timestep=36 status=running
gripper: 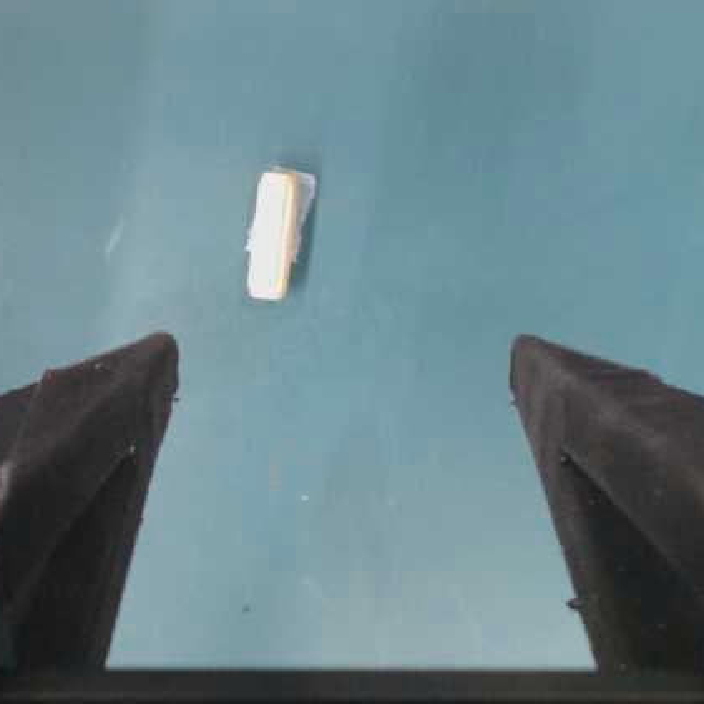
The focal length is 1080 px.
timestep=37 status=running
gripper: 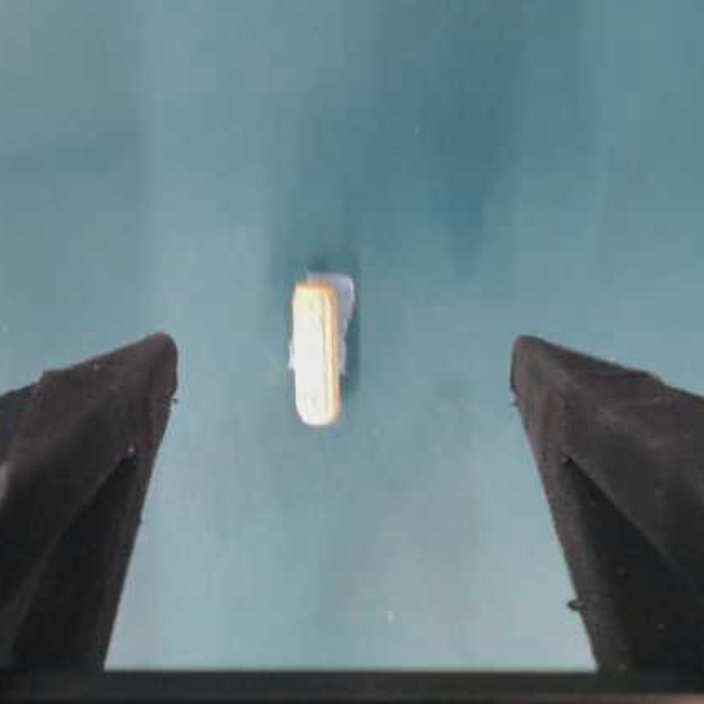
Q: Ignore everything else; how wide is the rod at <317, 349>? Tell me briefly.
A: I'd say 0.4 inches.
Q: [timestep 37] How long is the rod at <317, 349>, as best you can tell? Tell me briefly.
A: 1.1 inches, roughly.
